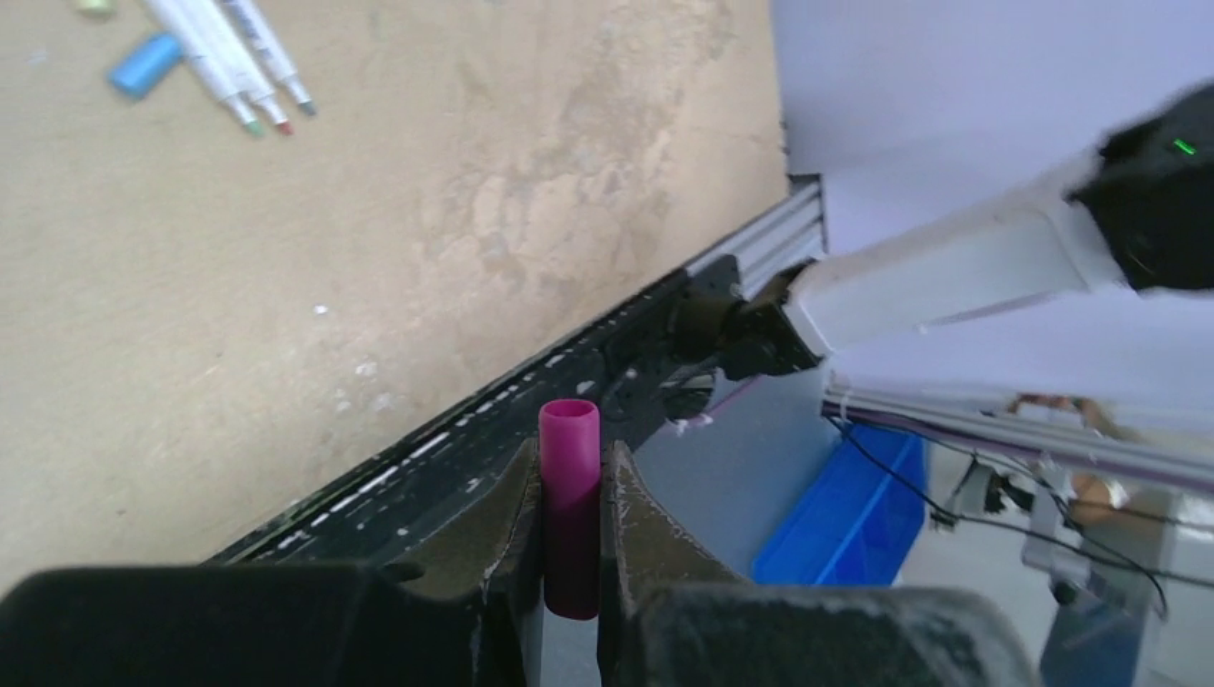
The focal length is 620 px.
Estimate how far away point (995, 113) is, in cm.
58.2
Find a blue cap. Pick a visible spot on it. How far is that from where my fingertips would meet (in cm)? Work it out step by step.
Where the fingertips would meet: at (585, 450), depth ≈ 14.8 cm
Blue cap: at (136, 75), depth ≈ 26.3 cm
Forward = object depth - fingertip depth = 26.3 - 14.8 = 11.5 cm
Right of the fingertips ≈ -20.0 cm
Down from the fingertips ≈ -14.3 cm
Straight-line distance = √(forward² + right² + down²) = √(11.5² + (-20.0)² + (-14.3)²) = 27.1 cm
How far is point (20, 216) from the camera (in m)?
0.252
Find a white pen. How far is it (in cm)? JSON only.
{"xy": [266, 39], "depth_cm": 29.6}
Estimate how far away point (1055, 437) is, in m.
0.669
